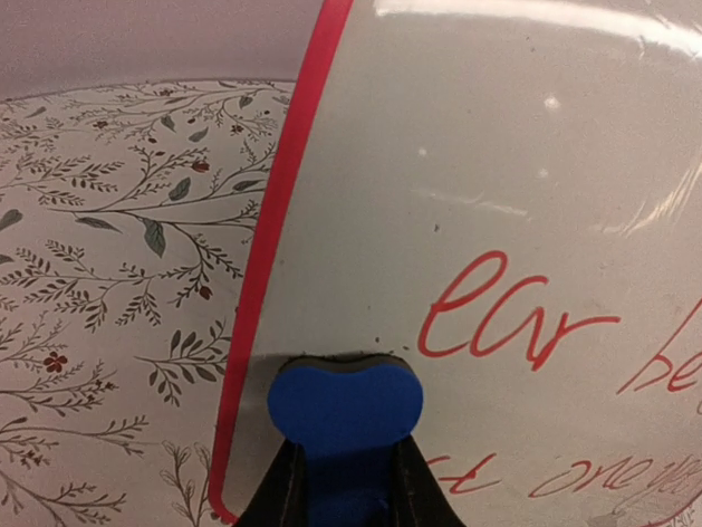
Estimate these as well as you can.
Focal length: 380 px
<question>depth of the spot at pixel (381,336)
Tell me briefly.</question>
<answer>The spot at pixel (381,336) has a depth from the camera of 10.0 centimeters.</answer>
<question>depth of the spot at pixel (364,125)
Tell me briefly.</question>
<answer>The spot at pixel (364,125) has a depth from the camera of 8.1 centimeters.</answer>
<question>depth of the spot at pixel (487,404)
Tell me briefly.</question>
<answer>The spot at pixel (487,404) has a depth from the camera of 11.2 centimeters.</answer>
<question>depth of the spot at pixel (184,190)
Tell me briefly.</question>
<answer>The spot at pixel (184,190) has a depth from the camera of 28.4 centimeters.</answer>
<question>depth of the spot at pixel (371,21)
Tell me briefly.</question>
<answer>The spot at pixel (371,21) has a depth from the camera of 7.2 centimeters.</answer>
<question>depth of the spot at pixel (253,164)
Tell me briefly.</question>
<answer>The spot at pixel (253,164) has a depth from the camera of 32.9 centimeters.</answer>
